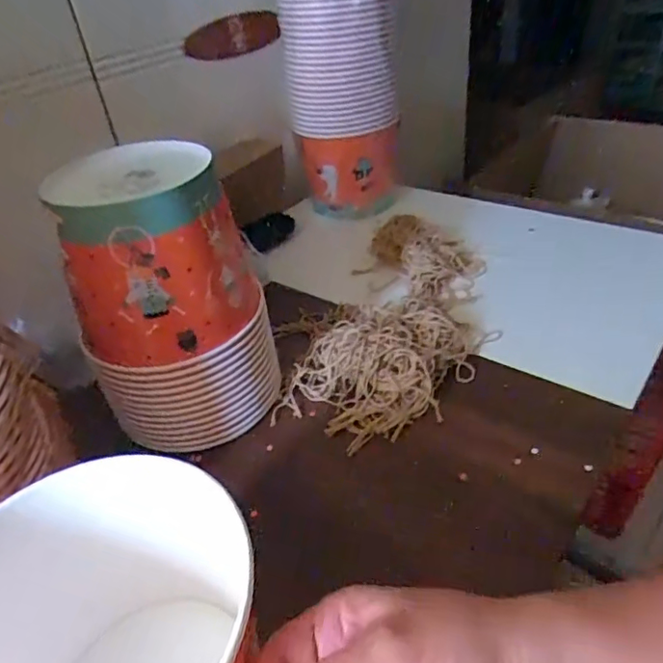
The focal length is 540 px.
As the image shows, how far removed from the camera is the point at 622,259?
0.796 metres

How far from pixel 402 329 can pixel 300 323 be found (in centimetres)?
14.2

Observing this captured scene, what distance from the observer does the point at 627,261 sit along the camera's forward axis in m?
0.796

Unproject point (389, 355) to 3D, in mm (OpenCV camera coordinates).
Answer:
(55, 22, 515)

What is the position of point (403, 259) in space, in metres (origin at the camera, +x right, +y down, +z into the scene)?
(0.093, -0.093, 0.702)

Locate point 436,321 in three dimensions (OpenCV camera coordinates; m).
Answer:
(0.108, -0.010, 0.561)

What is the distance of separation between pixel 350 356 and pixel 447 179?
1.904 ft

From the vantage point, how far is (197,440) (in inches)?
21.08

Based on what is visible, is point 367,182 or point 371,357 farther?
point 367,182

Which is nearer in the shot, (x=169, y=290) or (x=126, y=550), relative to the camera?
(x=126, y=550)

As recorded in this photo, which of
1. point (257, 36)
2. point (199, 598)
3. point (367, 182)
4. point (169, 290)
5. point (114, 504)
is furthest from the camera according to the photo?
point (367, 182)

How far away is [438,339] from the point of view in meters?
0.550

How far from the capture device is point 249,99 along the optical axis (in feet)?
2.775

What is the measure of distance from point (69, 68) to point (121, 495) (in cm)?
56.5

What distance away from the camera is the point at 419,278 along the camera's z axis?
66.7 centimetres

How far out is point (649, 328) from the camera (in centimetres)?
83.1

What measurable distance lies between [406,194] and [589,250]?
1.000 feet

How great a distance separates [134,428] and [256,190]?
0.476 m

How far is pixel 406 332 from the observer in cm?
53.6

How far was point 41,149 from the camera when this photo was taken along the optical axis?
0.655 metres

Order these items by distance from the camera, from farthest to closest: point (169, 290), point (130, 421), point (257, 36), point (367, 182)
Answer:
point (367, 182) → point (257, 36) → point (130, 421) → point (169, 290)

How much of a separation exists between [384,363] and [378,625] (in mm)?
307
